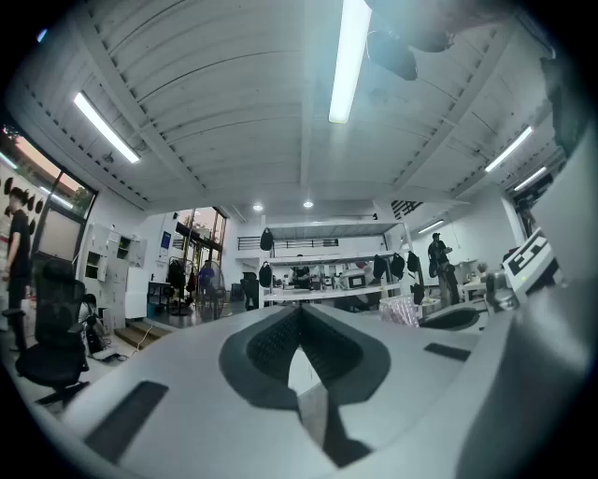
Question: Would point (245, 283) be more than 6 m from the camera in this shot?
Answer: No

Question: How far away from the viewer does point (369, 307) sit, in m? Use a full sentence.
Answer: Relative to the camera, point (369, 307) sits at a depth of 2.08 m.

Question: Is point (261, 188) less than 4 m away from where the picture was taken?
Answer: Yes

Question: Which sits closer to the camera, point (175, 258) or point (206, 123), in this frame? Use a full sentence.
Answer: Looking at point (175, 258) and point (206, 123), what sits nearer the lens is point (206, 123).

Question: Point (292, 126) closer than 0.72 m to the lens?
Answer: No

